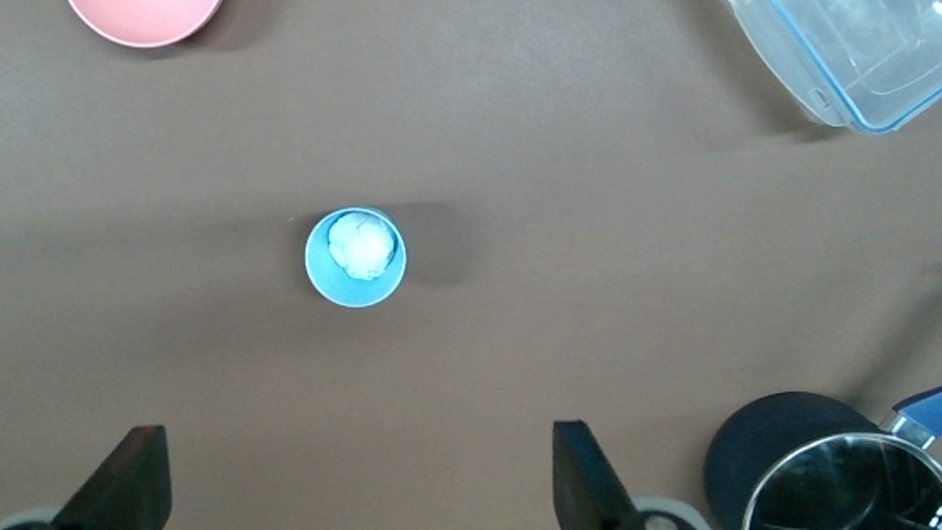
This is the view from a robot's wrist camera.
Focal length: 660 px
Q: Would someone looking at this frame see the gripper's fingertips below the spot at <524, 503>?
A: No
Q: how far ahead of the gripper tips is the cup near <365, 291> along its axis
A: Approx. 38.4 cm
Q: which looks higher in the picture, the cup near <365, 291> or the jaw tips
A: The cup near <365, 291>
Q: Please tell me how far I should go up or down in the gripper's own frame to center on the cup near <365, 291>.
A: Down 6.8 cm
